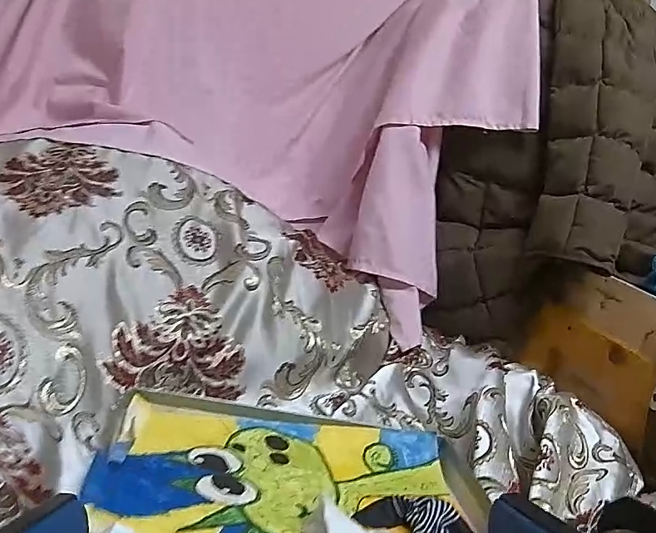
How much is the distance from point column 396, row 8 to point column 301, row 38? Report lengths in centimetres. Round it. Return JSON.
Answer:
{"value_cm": 21}
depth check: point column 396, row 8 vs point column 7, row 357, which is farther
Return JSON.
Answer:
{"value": "point column 396, row 8"}
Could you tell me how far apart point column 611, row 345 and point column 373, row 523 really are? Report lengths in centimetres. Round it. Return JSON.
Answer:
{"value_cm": 43}
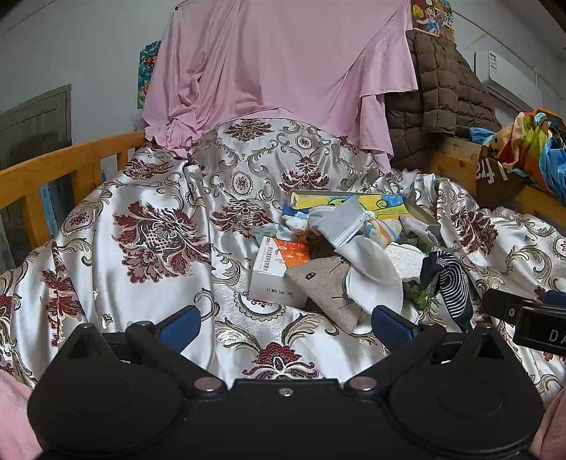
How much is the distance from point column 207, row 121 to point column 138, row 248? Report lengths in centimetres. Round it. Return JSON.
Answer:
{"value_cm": 98}
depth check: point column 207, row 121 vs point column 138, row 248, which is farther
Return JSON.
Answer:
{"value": "point column 207, row 121"}
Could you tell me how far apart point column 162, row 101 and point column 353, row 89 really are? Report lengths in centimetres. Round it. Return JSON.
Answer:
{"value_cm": 92}
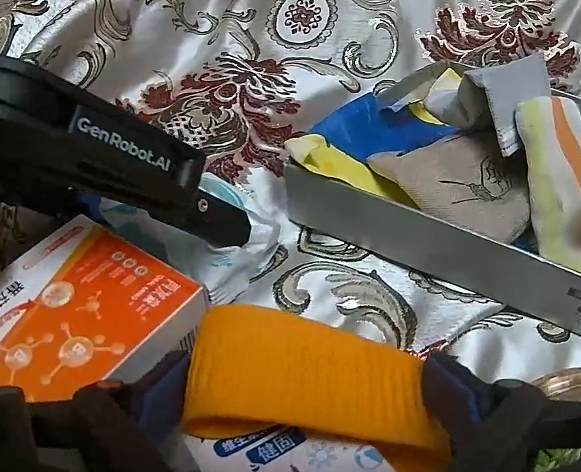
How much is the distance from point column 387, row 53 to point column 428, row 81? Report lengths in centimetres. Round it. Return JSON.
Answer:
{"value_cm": 6}
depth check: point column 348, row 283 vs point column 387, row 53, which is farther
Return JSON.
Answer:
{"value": "point column 387, row 53"}
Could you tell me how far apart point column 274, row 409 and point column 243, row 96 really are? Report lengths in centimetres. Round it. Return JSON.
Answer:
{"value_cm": 25}
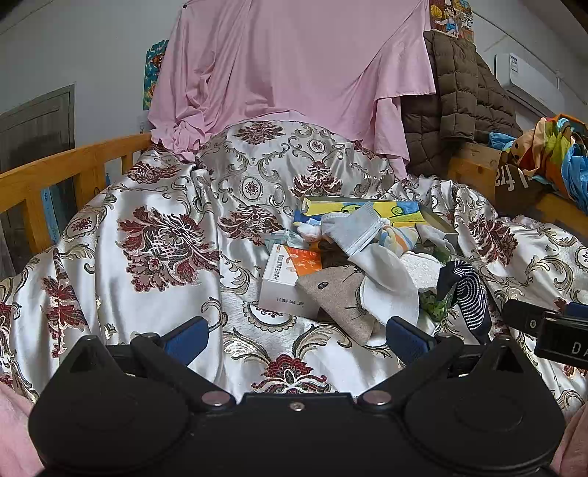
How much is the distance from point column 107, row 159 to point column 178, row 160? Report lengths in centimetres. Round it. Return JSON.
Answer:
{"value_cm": 23}
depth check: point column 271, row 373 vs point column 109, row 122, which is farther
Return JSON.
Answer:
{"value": "point column 109, row 122"}
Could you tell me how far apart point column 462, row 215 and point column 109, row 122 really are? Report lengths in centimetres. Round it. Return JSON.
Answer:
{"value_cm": 160}
